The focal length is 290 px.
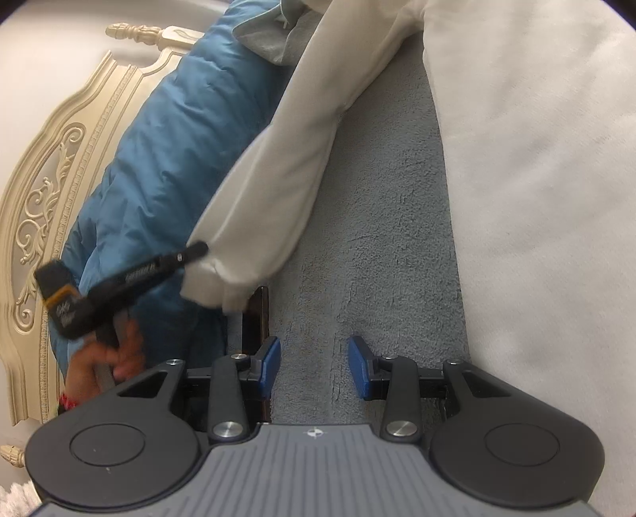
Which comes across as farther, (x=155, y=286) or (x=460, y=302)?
(x=155, y=286)

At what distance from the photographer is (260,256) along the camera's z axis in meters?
0.26

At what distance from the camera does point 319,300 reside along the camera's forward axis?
20.0 centimetres

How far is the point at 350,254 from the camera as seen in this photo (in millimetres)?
178

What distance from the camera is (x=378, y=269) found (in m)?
0.15

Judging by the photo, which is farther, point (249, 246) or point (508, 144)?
point (249, 246)

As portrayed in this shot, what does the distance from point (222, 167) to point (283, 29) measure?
25.5 centimetres

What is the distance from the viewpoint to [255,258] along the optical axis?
26.2 cm

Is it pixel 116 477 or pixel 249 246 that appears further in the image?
pixel 249 246

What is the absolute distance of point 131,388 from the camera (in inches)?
2.60

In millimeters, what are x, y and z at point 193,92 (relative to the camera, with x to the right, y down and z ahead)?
(-196, -291, 386)

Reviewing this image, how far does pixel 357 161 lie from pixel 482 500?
0.638 ft

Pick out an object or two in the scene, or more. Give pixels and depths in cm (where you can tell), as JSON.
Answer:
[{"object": "grey plush blanket", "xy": [382, 223], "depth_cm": 15.6}, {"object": "dark phone", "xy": [256, 314]}, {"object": "carved cream headboard", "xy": [44, 191]}, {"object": "white sweatshirt", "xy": [549, 199], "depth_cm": 7.1}]

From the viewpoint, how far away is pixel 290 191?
9.14 inches

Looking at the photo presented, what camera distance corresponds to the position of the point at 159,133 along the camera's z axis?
392 millimetres

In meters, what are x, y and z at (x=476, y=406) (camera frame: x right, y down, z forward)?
(0.039, 0.032, 0.060)

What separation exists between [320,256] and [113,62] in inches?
51.27

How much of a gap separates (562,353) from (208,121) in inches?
18.19
